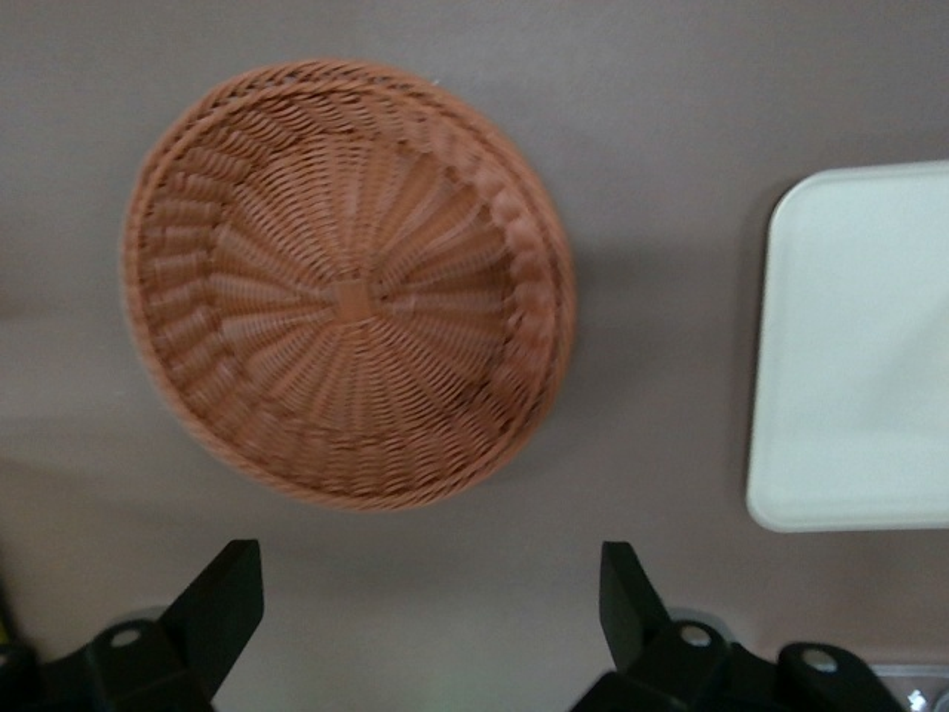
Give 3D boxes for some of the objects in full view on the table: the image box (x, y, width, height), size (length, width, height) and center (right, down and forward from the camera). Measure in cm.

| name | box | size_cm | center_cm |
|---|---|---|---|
| brown wicker basket | [123, 61, 452, 449] | [28.2, 27.9, 5.8] | [-8.1, -3.6, 39.0] |

